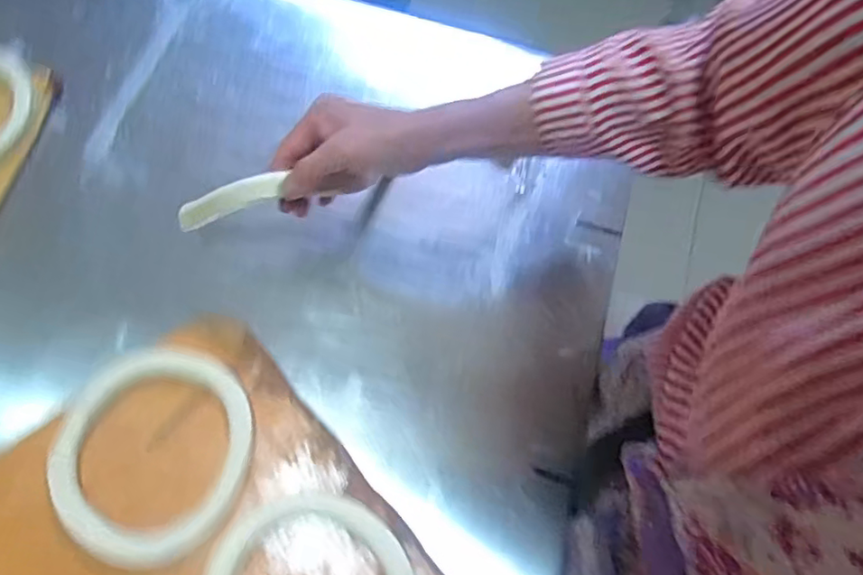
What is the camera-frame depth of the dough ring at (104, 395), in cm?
46.8
